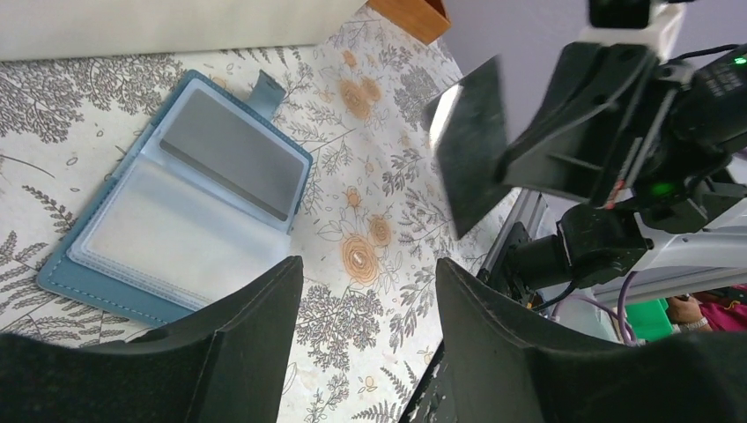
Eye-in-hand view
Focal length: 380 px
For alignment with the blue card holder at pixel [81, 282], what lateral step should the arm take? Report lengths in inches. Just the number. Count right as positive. -4.8
